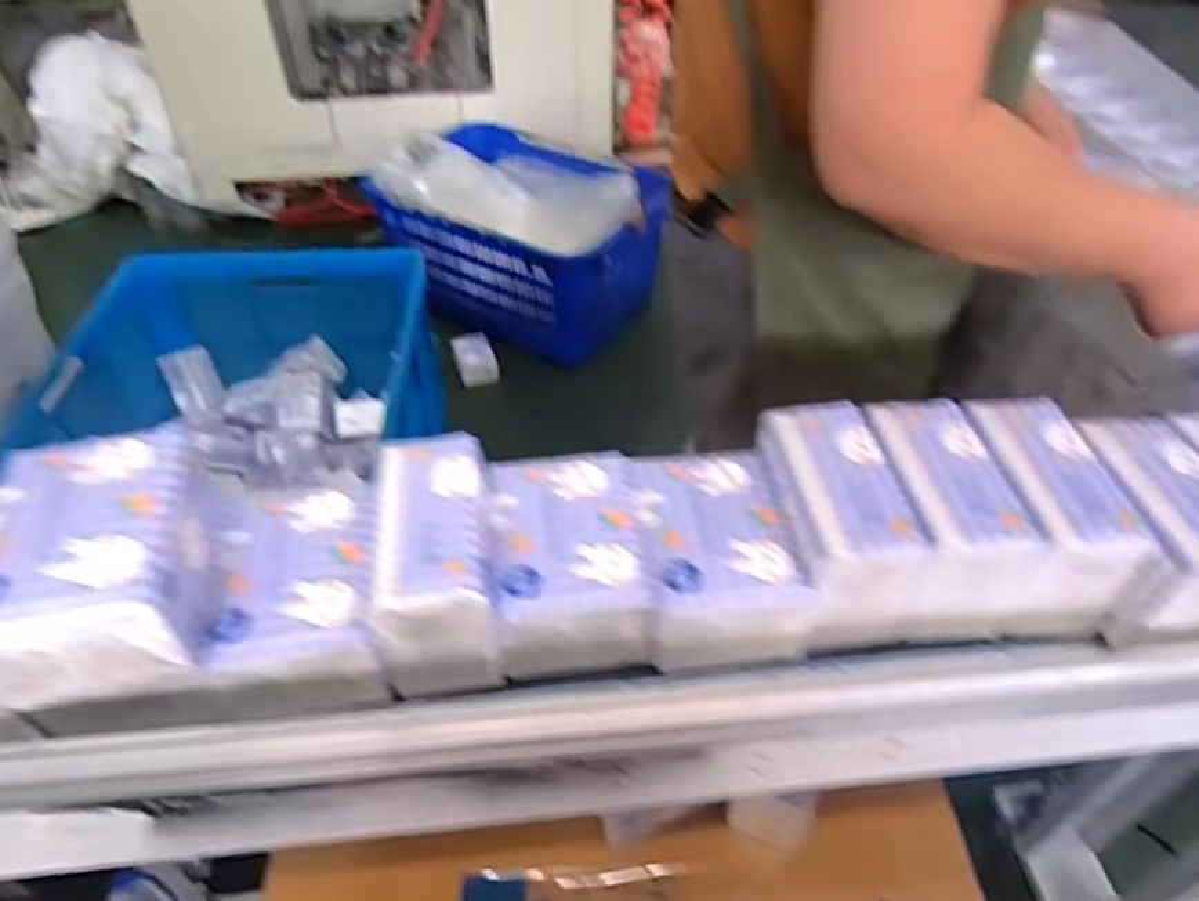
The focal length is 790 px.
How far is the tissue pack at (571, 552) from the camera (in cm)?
47.4
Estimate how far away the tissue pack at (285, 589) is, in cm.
45.0
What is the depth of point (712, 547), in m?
0.448
